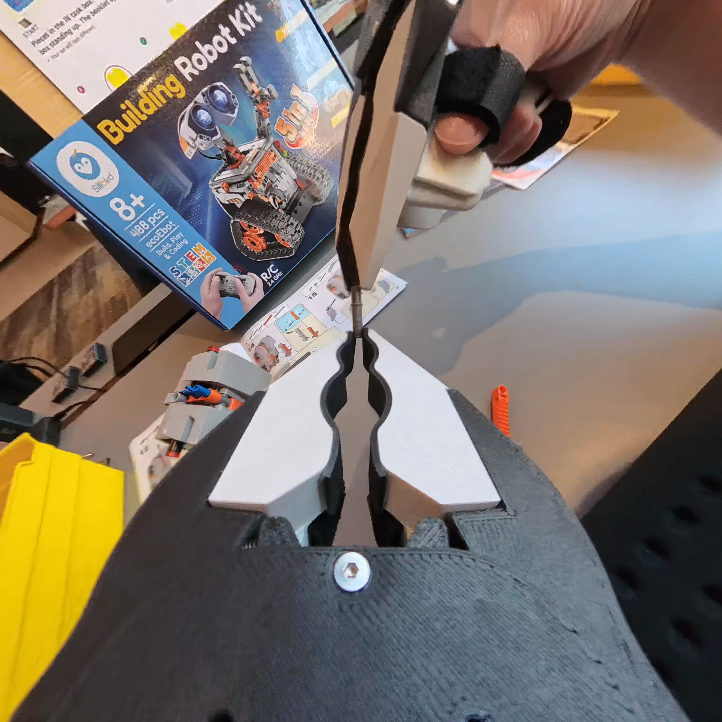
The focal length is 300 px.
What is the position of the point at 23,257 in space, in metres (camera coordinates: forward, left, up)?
(4.766, 5.315, 1.636)

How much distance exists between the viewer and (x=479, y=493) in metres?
0.066

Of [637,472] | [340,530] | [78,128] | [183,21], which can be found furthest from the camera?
[183,21]

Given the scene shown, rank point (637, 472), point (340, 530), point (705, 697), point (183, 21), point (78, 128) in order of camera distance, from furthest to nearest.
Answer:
1. point (183, 21)
2. point (78, 128)
3. point (340, 530)
4. point (637, 472)
5. point (705, 697)

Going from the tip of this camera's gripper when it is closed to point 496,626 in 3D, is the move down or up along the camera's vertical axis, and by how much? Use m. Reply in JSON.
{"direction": "down", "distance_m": 0.053}

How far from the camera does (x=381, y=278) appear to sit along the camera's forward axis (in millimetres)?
347

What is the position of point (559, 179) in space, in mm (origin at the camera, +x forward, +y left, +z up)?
(315, -207, 189)

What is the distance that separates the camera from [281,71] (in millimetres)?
328

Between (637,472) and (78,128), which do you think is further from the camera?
(78,128)

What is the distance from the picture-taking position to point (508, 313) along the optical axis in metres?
0.265

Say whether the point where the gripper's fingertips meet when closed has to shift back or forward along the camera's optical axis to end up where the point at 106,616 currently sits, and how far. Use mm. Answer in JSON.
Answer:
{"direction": "back", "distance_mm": 104}

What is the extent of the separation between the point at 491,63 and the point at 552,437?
20.5cm

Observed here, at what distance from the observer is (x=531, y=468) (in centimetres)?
7.1

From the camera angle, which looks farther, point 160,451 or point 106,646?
point 160,451

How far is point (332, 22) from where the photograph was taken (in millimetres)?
1343

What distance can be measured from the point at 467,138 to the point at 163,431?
222 millimetres

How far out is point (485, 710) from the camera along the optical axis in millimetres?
37

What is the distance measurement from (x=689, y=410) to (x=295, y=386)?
0.226 m

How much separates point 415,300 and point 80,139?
0.349m

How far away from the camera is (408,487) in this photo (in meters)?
0.067

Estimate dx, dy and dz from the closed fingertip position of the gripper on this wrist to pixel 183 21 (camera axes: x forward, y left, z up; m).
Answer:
(0.188, 0.199, 0.368)

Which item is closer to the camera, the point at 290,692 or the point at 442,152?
the point at 290,692

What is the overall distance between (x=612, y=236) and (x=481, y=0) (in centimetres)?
21.9

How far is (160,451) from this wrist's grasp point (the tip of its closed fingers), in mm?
323

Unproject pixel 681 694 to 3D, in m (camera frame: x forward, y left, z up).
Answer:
(0.126, -0.133, -0.138)

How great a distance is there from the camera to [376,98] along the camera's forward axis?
0.420ft

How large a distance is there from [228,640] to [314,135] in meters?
0.438
